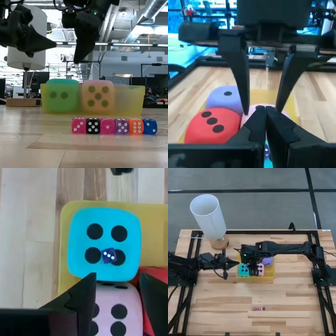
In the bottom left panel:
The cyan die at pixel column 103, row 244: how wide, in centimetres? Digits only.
7.6

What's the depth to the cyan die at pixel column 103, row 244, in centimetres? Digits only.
15.9

